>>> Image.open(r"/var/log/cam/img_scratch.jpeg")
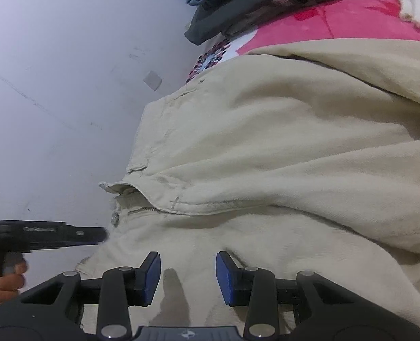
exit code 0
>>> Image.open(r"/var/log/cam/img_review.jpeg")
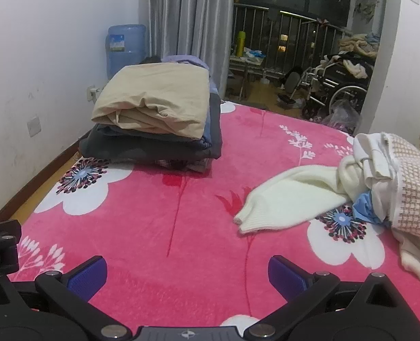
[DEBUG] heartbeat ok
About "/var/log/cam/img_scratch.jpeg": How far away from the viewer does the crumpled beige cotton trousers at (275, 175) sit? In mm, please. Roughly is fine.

162 millimetres.

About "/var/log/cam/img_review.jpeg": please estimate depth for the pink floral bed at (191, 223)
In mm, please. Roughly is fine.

419 millimetres.

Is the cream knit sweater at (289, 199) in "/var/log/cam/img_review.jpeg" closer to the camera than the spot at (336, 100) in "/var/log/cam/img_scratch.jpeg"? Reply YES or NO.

NO.

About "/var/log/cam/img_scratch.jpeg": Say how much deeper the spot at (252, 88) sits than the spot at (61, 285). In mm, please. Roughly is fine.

154 millimetres.

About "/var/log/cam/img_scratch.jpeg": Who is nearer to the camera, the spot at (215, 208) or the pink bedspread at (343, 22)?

The spot at (215, 208).

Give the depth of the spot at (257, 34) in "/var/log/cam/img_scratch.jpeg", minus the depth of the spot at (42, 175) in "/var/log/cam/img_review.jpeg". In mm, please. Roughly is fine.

-796 millimetres.

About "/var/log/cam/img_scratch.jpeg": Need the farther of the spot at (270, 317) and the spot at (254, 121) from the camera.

The spot at (254, 121).

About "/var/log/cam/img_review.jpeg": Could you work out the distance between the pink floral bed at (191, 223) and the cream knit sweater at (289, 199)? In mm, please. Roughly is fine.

207 millimetres.

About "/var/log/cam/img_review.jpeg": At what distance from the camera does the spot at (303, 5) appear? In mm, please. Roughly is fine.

2581 millimetres.

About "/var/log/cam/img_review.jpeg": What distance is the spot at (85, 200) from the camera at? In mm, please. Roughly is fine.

437 millimetres.

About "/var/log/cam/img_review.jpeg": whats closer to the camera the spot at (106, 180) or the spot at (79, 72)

The spot at (106, 180).

